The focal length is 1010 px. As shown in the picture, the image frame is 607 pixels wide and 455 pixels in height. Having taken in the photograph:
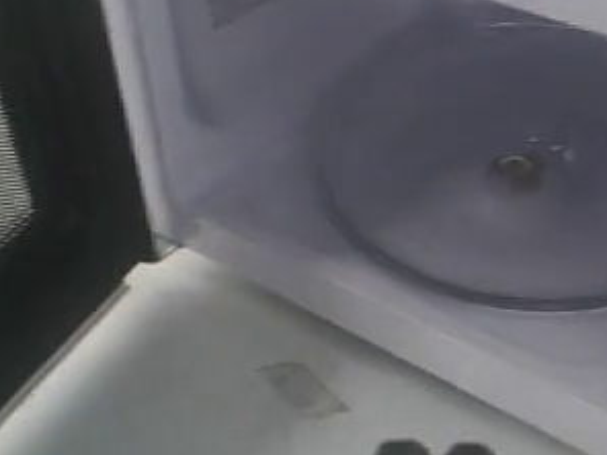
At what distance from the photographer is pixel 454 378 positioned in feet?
1.585

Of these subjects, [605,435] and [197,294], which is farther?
[197,294]

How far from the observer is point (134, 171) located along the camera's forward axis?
519 mm

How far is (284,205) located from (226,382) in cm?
9.8

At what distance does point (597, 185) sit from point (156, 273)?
26.0cm

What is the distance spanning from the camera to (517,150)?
570 millimetres

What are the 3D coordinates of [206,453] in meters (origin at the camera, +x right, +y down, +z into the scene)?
(-0.046, 0.109, 0.495)

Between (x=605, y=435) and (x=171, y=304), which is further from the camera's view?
(x=171, y=304)

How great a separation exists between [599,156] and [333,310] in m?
0.176

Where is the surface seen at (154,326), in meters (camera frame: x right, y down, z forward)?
(-0.081, 0.055, 0.571)

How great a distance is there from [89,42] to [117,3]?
0.026 meters

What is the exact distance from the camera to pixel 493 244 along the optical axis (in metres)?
0.506

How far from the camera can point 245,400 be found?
1.711 feet

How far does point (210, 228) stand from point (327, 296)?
7.2 centimetres

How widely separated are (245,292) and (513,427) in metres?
0.180

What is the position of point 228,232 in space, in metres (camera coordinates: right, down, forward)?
(-0.039, 0.003, 0.534)

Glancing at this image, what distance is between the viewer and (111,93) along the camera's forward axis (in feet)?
1.601

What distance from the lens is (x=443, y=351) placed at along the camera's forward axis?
18.91 inches

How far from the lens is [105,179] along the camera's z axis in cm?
50.7

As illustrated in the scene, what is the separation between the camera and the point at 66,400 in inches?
20.87
